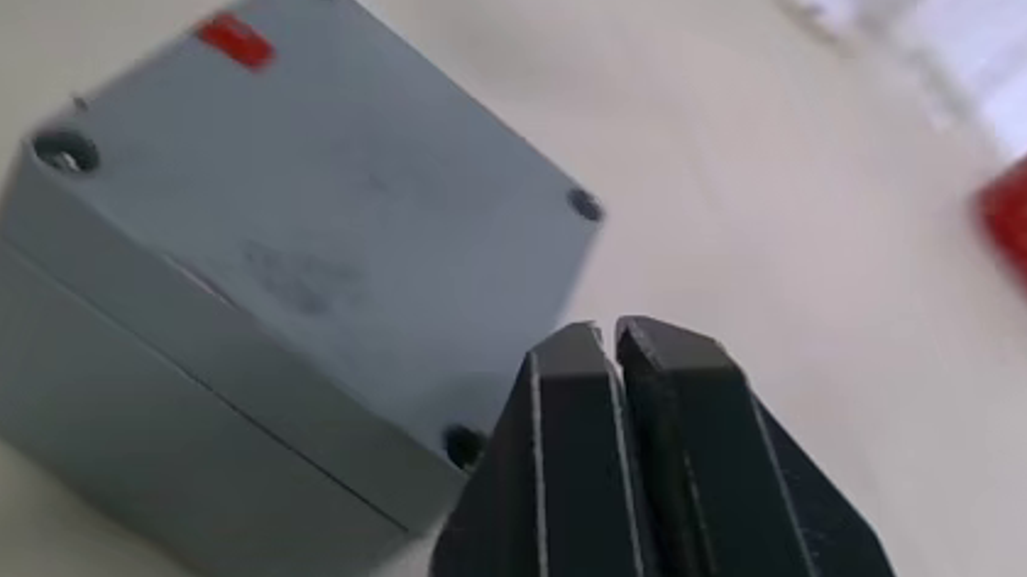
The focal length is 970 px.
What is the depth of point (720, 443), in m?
0.07
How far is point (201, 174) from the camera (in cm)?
11.6
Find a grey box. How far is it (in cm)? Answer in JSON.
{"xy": [272, 265], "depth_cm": 11.5}
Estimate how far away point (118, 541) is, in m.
0.14
